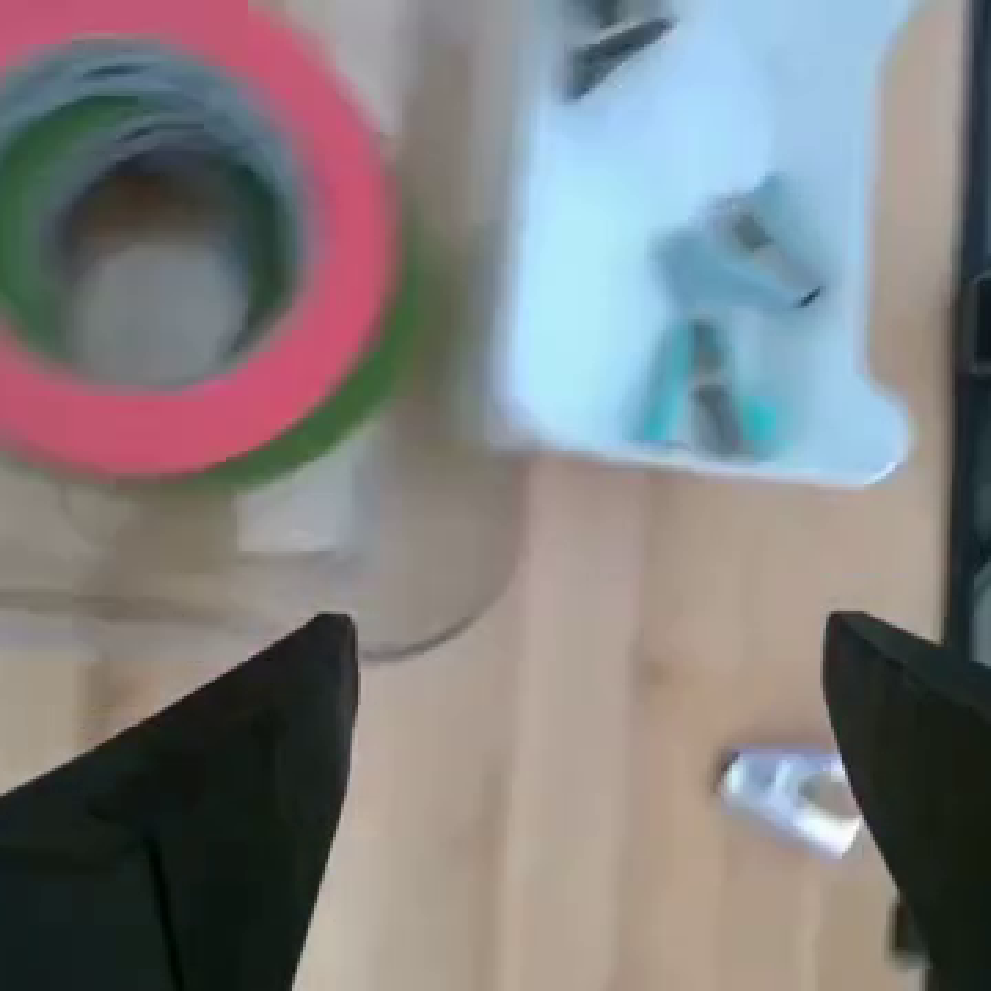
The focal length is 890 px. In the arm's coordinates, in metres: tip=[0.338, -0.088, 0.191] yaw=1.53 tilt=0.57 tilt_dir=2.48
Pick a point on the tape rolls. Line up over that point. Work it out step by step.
Tape rolls: at (116, 249)
Spot straight below the gripper: (347, 625)
Gap right in the image: about -0.072 m
Gap up in the image: about 0.111 m
Image right, in the arm's axes = (cos(yaw), sin(yaw)) = (cos(1.53), sin(1.53)) = (0.041, 0.999)
Image up, in the arm's axes = (-sin(yaw), cos(yaw)) = (-0.999, 0.041)
Move = gap right * image right + gap up * image up = -0.072 * (0.041, 0.999) + 0.111 * (-0.999, 0.041) = (-0.114, -0.067) m
New position = tip + move = (0.338, -0.088) + (-0.114, -0.067) = (0.224, -0.155) m
Distance to move = sqrt((-0.114)^2 + (-0.067)^2) = 0.132 m
Lined up before the move (within 0.02 m)? 0.132 >= 0.02, so no
